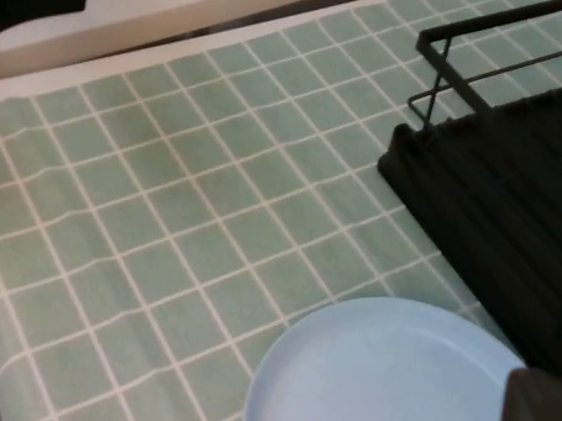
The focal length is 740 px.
Q1. Which is the more faraway one, the surface at 299,53 or the surface at 303,378?
A1. the surface at 299,53

Q2. what depth is the plate @ 364,404 at
Use centimetres.
A2. 45.9 centimetres

Q3. Check which of the surface at 241,351 and the surface at 229,125 is farther from the camera.
A3. the surface at 229,125

Q4. Does the gap between the lens and the surface at 309,204 exceed 22 centimetres?
A4. yes

